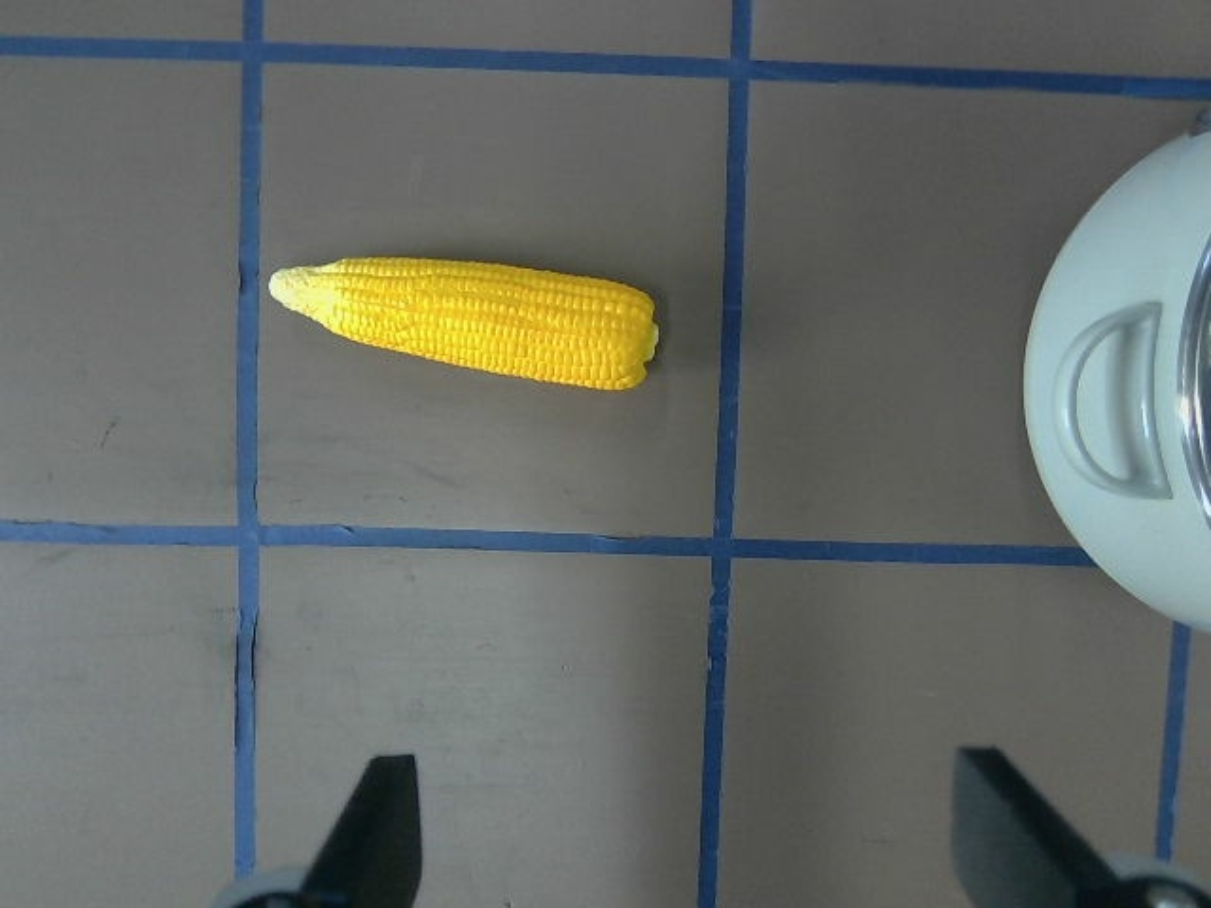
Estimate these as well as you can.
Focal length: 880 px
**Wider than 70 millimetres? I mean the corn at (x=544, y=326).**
No

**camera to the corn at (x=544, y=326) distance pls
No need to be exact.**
I'd say 392 millimetres.

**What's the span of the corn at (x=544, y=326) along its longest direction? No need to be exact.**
I'd guess 183 millimetres.

